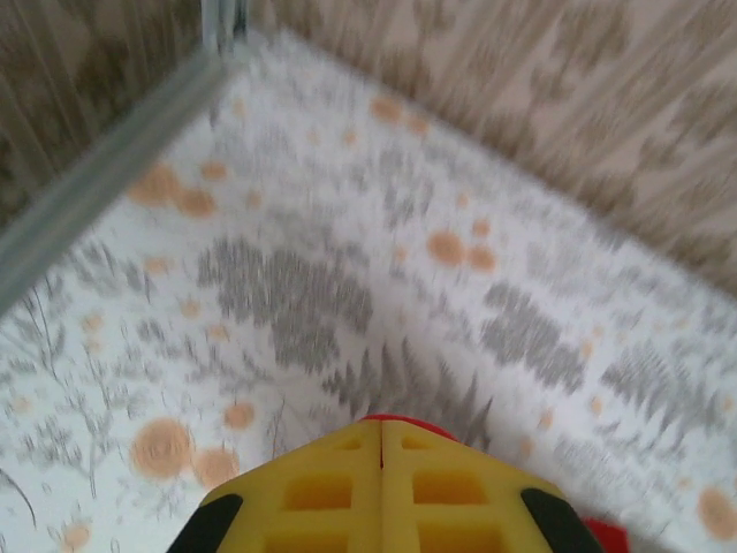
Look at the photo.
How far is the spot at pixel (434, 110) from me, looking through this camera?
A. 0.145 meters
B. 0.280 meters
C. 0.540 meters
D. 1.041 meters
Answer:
C
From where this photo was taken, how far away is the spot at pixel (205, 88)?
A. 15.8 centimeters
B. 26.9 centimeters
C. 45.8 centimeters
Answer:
C
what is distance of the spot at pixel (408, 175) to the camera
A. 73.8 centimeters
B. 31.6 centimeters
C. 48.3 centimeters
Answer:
C
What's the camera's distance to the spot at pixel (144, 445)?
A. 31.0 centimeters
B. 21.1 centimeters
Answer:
A
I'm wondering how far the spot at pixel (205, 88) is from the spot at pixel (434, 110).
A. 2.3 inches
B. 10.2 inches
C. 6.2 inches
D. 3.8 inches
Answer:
B
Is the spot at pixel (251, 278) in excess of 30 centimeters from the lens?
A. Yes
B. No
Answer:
A
